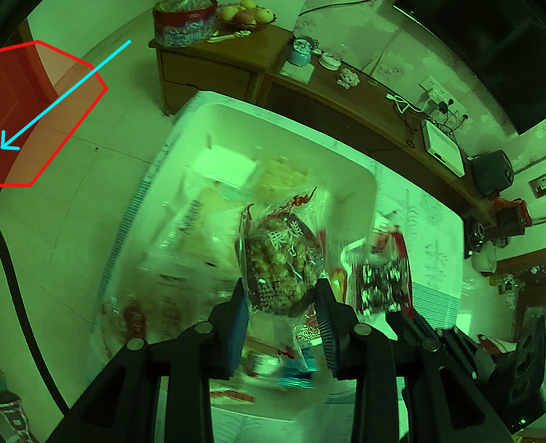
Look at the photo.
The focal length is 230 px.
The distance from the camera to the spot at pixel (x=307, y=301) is 10.2 cm.
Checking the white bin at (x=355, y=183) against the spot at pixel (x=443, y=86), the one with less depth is the white bin at (x=355, y=183).
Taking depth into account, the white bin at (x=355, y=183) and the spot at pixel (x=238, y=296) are 26.1 cm apart.
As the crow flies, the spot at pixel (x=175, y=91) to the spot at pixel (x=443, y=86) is 137.3 cm.
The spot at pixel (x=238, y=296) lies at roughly 9.6 cm from the camera.
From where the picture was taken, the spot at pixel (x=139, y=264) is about 20.6 cm away.
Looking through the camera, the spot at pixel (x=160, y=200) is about 23.6 cm away.
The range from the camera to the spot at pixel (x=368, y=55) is 89.6 cm.
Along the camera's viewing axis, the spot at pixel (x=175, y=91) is 86.4 cm out.
